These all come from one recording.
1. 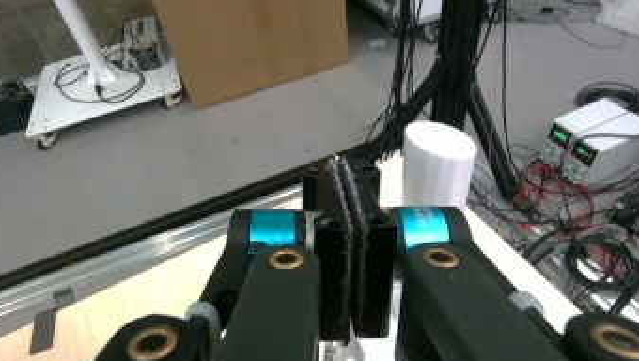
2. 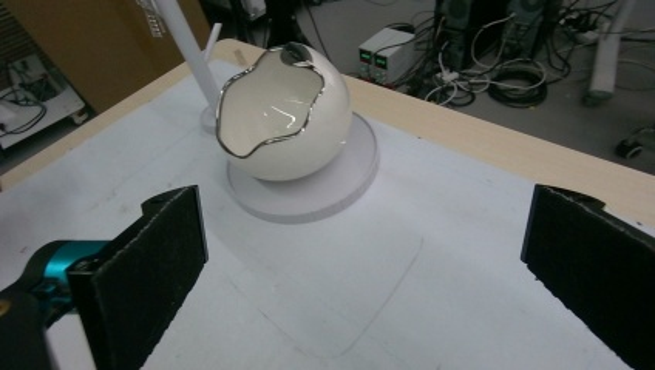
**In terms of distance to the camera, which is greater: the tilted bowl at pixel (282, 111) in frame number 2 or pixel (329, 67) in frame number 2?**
The tilted bowl at pixel (282, 111) in frame number 2.

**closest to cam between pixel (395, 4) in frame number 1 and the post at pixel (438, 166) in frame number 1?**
The post at pixel (438, 166) in frame number 1.

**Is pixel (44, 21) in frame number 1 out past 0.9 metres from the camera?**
Yes.

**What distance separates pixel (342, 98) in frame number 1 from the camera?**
About 1.66 metres.

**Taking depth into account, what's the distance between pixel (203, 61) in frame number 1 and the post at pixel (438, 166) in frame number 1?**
About 1.63 metres.

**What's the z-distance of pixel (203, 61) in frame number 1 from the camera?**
About 1.59 metres.

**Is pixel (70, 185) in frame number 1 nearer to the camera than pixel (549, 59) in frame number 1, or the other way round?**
Pixel (70, 185) in frame number 1.

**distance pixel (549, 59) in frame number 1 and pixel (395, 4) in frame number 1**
About 0.70 metres.

